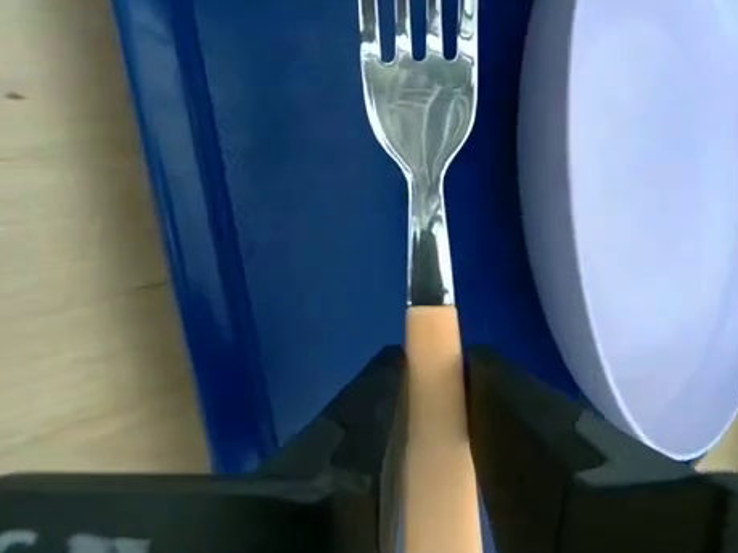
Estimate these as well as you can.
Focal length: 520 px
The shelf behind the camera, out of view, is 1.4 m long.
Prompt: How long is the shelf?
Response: The shelf is 1.4 m long.

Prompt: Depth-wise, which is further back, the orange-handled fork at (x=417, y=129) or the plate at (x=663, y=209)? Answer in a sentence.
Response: Depth comparison of the orange-handled fork at (x=417, y=129) and the plate at (x=663, y=209): the farther is the plate.

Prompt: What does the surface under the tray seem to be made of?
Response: Wood

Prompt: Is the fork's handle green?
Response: No, the fork's handle is light orange.

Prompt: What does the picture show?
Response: A gripper is at the handle of a fork over a blue tray, with a pale rounded dish to the right.

